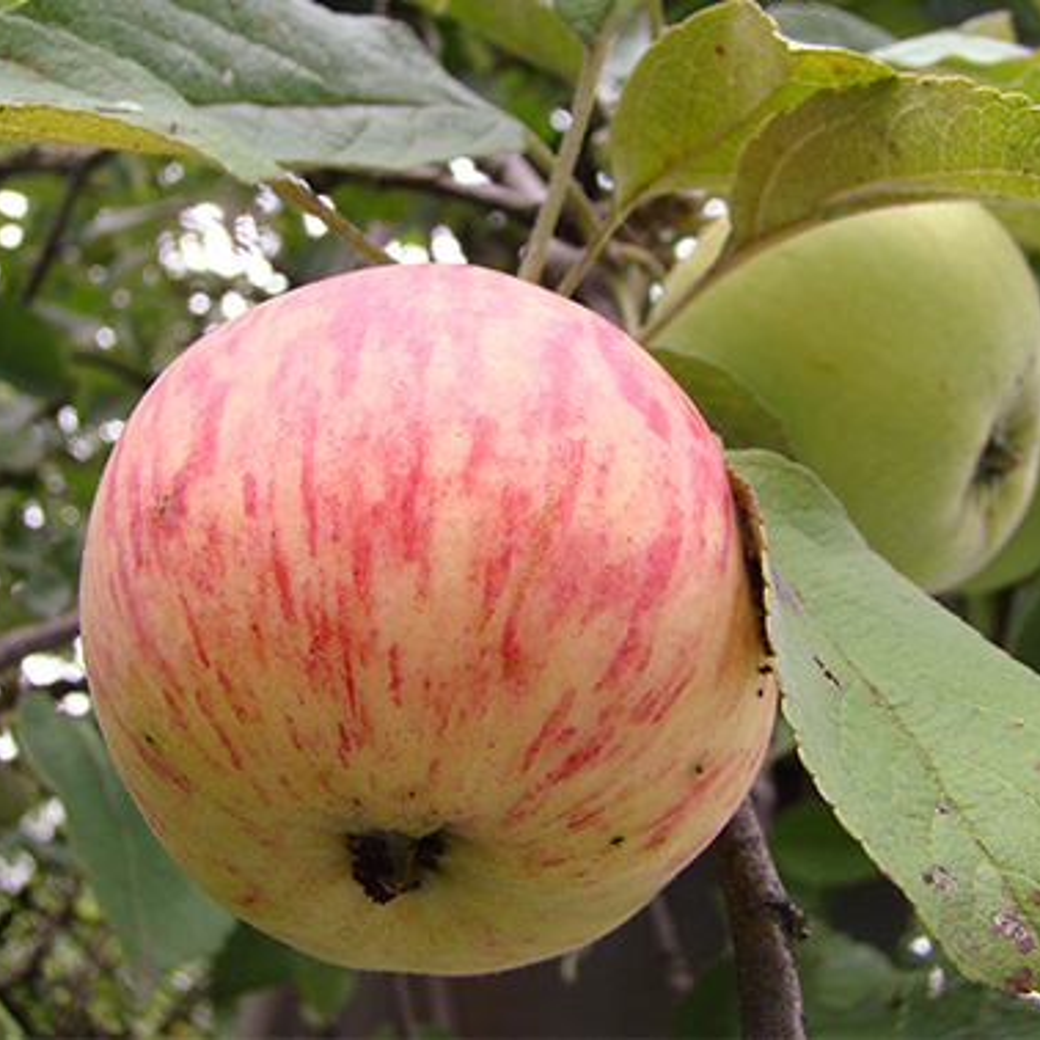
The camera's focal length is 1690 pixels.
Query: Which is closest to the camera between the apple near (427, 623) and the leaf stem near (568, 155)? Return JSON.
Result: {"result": "apple"}
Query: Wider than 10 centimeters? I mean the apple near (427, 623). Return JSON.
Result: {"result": false}
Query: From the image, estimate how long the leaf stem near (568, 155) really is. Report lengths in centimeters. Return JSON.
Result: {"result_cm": 3}
